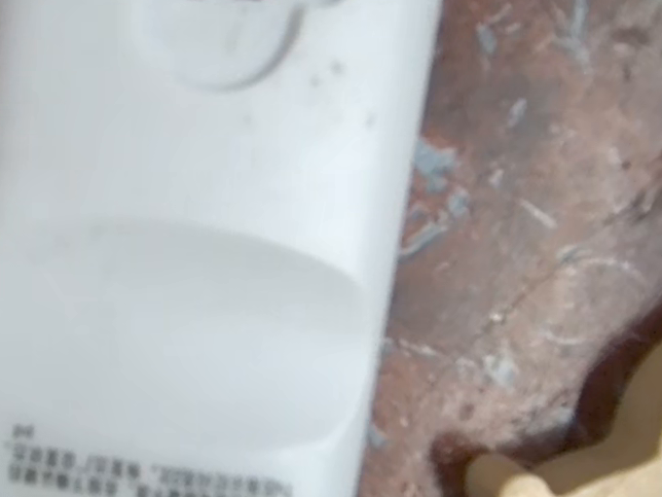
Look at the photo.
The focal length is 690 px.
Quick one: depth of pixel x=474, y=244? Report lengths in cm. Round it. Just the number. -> 10
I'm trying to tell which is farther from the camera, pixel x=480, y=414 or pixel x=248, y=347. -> pixel x=480, y=414
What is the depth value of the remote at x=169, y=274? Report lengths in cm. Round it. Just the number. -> 7
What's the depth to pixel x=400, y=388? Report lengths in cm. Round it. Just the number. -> 10
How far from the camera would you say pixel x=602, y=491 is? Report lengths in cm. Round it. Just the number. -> 10
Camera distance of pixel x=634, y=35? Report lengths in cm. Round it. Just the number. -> 11
